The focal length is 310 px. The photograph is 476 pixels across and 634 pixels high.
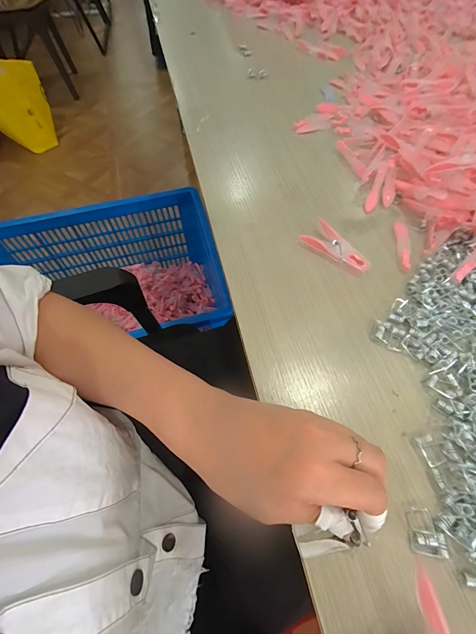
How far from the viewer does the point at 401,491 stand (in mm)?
231

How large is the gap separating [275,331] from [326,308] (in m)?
0.059

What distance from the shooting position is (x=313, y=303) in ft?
1.049

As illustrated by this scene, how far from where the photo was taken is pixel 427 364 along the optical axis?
0.278m

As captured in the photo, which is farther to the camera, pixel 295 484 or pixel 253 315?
pixel 253 315

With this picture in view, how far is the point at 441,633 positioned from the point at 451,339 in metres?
0.210

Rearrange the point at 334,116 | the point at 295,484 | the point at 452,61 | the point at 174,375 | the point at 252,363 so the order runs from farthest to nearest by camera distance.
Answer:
the point at 452,61
the point at 334,116
the point at 252,363
the point at 174,375
the point at 295,484

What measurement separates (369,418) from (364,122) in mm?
437

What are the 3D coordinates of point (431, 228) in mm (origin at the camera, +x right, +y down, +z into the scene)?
(221, -101, 356)

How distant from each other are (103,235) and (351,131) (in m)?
0.797

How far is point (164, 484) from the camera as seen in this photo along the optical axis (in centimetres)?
32.6

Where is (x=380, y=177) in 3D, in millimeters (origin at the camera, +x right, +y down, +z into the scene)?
(181, -177, 395)

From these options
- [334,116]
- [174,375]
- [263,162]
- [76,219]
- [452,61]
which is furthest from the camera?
[76,219]

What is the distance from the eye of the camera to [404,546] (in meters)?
0.214

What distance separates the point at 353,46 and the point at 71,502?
0.846 m

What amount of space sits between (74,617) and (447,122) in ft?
2.187

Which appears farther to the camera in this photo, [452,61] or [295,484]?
[452,61]

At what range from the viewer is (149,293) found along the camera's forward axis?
101.6 centimetres

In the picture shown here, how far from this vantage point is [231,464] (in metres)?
0.188

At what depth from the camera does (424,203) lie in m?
0.361

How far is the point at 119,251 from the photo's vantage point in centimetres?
105.7

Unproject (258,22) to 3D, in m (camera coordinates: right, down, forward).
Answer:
(0.045, -0.658, 0.695)

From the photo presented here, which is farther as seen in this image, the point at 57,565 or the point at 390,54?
the point at 390,54
